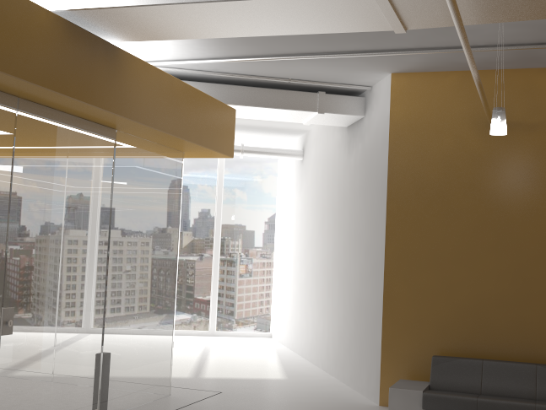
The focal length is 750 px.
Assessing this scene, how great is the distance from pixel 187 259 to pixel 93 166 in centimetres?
953

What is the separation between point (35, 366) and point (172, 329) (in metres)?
2.86

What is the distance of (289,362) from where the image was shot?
1374 cm

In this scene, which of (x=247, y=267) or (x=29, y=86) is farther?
(x=247, y=267)

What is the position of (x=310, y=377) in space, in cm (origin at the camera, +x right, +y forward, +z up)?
(60, 1207, -279)

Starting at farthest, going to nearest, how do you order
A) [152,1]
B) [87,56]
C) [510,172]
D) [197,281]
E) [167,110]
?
[197,281] > [510,172] > [167,110] > [87,56] > [152,1]

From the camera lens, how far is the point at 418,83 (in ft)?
33.2

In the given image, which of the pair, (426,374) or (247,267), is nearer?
(426,374)

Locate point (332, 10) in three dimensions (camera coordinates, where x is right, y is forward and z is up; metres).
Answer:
(0.51, 6.36, 1.66)

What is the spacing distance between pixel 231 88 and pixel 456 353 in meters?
4.90

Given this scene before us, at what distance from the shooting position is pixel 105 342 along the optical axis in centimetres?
854

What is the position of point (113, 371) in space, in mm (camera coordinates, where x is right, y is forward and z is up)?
(-1844, 8702, -1928)

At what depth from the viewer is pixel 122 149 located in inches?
346

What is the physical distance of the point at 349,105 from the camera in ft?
37.2

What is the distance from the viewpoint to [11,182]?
23.0ft

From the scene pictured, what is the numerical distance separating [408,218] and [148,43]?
409cm

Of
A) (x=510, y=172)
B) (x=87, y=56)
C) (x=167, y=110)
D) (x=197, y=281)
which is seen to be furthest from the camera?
(x=197, y=281)

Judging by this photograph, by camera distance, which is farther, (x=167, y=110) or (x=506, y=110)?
(x=506, y=110)

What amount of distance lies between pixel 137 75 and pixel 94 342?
9.78ft

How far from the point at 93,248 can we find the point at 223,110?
2.96 metres

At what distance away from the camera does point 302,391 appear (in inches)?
425

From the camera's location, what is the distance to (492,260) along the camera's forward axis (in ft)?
31.5

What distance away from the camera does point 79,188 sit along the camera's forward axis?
26.3 feet
